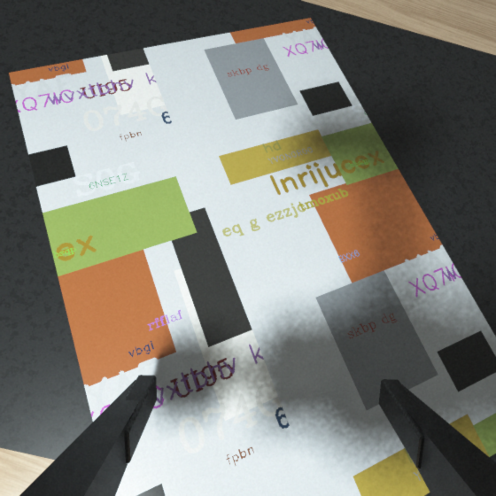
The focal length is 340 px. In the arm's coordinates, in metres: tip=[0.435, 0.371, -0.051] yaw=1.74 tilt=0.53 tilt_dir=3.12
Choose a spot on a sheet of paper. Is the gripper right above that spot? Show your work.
Sheet of paper: at (249, 267)
Spot straight below the gripper: (260, 387)
Offset right in the picture ≈ -0.007 m
Offset up in the picture ≈ 0.061 m
Picture right, in the arm's axes = (cos(yaw), sin(yaw)) = (cos(1.74), sin(1.74)) = (-0.168, 0.986)
Picture up, in the arm's axes = (-sin(yaw), cos(yaw)) = (-0.986, -0.168)
Move = offset right * picture right + offset up * picture up = -0.007 * (-0.168, 0.986) + 0.061 * (-0.986, -0.168) = (-0.059, -0.017) m
Goal = tip + move = (0.435, 0.371) + (-0.059, -0.017) = (0.376, 0.354) m
Distance to move = sqrt((-0.059)^2 + (-0.017)^2) = 0.061 m
Lined up (within 0.02 m)? 0.061 >= 0.02, so no
